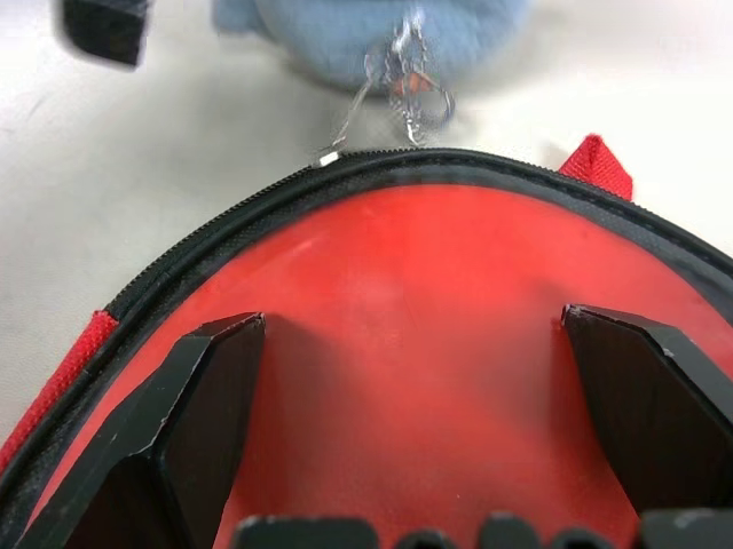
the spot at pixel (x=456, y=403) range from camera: 9.5 centimeters
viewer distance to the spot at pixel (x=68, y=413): 8.9 centimeters
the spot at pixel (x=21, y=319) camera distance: 11.9 centimeters
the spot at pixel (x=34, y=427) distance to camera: 8.6 centimeters
